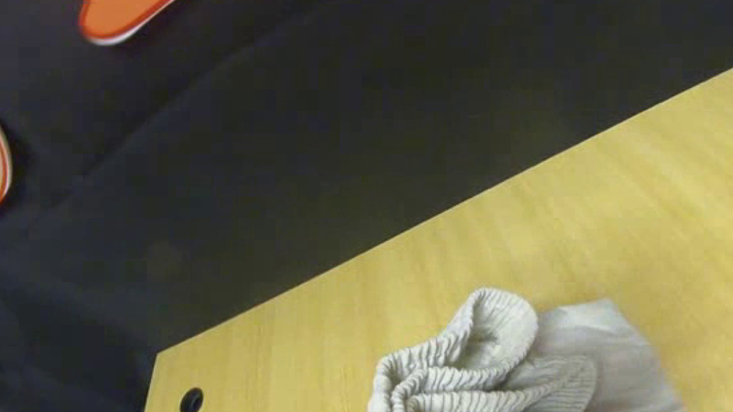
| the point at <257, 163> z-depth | 42.1 cm. |
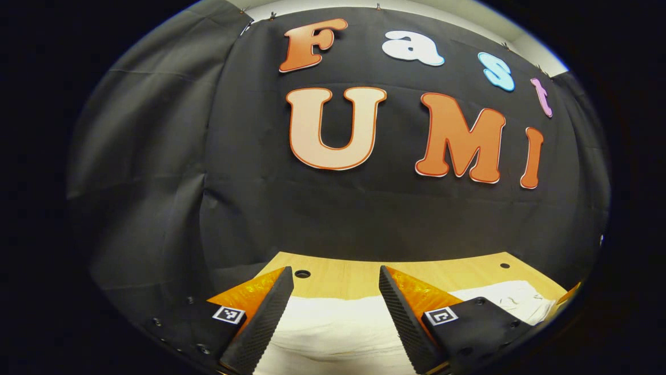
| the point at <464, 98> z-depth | 46.0 cm. |
